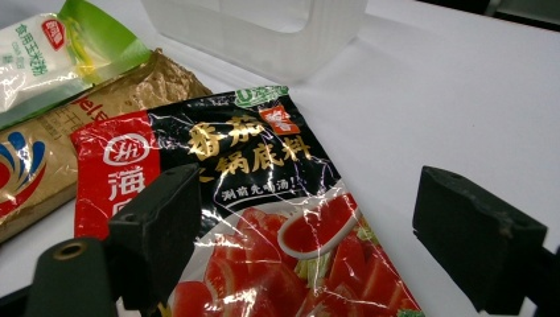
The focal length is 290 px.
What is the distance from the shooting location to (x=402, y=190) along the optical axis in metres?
0.183

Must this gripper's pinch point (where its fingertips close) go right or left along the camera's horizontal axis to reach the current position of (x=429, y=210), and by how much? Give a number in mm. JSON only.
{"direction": "right", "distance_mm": 37}

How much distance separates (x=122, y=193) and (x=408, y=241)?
16.1 centimetres

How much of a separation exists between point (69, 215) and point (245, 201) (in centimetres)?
12.2

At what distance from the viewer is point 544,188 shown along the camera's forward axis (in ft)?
0.591

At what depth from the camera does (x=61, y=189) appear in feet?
0.579

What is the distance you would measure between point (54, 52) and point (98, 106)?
9.6 centimetres

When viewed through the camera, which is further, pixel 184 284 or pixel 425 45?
pixel 425 45

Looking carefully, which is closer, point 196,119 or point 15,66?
point 196,119

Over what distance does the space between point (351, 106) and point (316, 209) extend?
121 mm

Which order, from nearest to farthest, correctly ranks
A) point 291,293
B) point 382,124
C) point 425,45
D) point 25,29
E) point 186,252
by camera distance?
point 186,252
point 291,293
point 382,124
point 25,29
point 425,45

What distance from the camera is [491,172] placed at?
190 millimetres

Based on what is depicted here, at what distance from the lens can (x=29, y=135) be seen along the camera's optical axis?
0.184 m

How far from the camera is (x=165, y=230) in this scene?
0.231ft

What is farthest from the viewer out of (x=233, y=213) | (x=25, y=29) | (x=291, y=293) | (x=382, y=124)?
(x=25, y=29)

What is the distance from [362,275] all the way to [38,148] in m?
0.206

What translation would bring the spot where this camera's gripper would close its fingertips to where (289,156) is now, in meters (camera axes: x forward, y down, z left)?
(0.054, -0.008, 0.003)

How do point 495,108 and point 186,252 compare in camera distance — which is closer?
point 186,252

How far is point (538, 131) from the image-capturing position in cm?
21.3

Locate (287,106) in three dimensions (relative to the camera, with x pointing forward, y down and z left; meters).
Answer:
(0.198, -0.036, -0.005)

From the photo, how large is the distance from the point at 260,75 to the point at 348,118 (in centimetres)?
9.4

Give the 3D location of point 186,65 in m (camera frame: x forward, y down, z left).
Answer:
(0.290, -0.094, 0.094)

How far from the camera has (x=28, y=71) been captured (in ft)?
0.775

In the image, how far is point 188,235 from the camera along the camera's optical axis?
0.274ft

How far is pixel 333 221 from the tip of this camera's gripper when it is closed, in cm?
4.5

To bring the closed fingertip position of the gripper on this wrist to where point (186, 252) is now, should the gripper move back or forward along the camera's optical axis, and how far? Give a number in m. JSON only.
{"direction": "back", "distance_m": 0.029}

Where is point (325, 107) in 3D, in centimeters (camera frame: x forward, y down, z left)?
(24.0, -4.2, -3.8)
